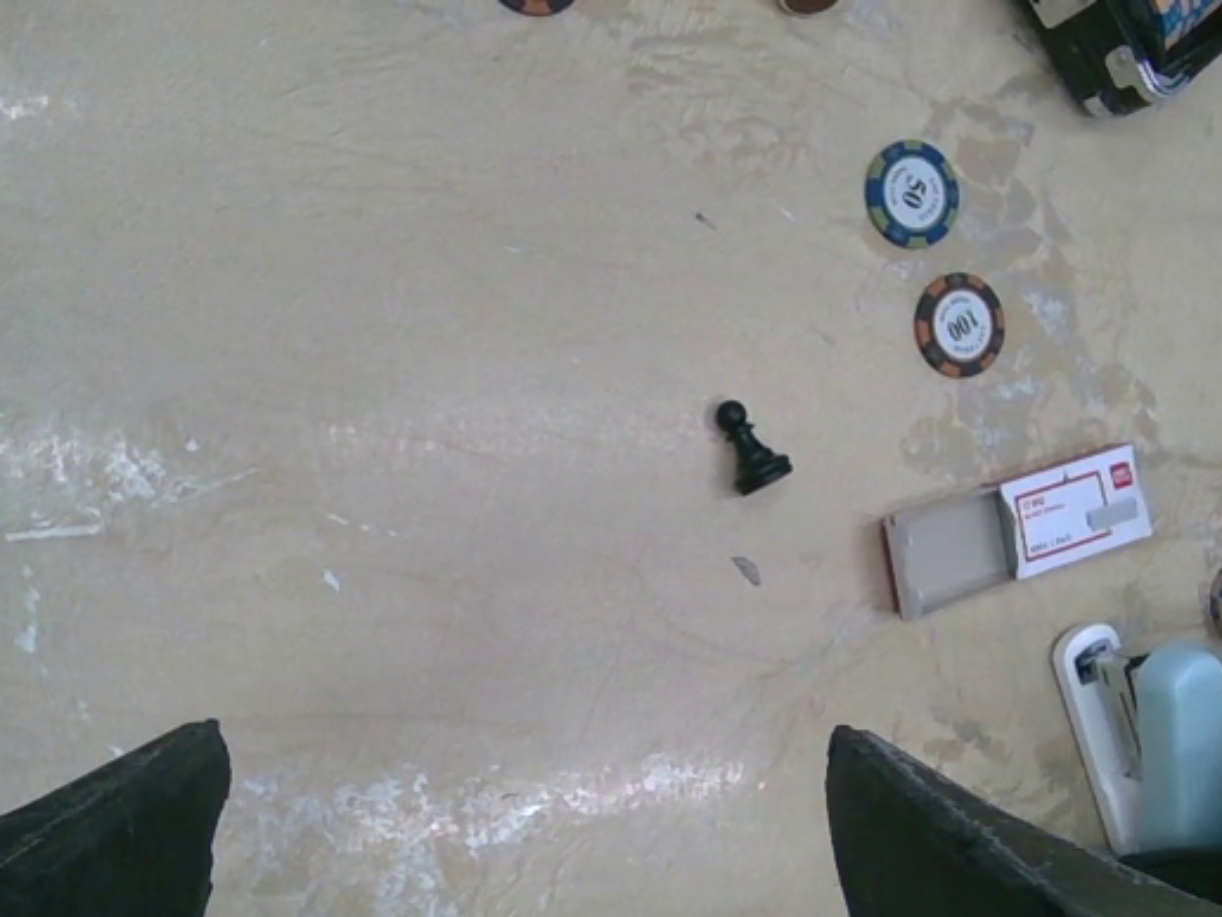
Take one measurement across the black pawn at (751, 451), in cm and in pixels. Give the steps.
Physical size ≈ 3.3 cm
Edge pixels: (727, 402), (768, 484)
Size in the image = √((768 - 727)² + (484 - 402)²) = 92 px
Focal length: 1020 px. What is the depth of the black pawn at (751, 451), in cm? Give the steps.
Depth = focal length · physical size / size in the image = 1020 · 3.3 / 92 = 36.6 cm
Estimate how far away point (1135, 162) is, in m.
0.41
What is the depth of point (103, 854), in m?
0.11
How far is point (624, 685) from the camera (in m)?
0.36
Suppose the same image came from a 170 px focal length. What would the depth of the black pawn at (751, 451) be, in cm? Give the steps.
Depth = focal length · physical size / size in the image = 170 · 3.3 / 92 = 6.1 cm
